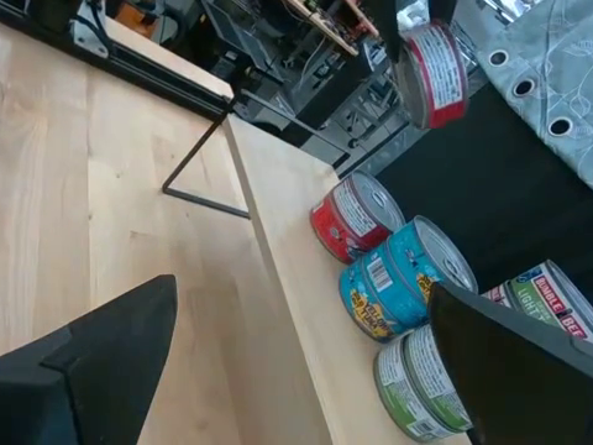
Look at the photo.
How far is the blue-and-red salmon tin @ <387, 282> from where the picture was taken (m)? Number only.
0.350
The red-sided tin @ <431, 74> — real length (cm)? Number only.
7.7
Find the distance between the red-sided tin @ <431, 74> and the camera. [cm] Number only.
30.1
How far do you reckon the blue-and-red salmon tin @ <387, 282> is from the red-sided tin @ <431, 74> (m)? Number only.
0.173
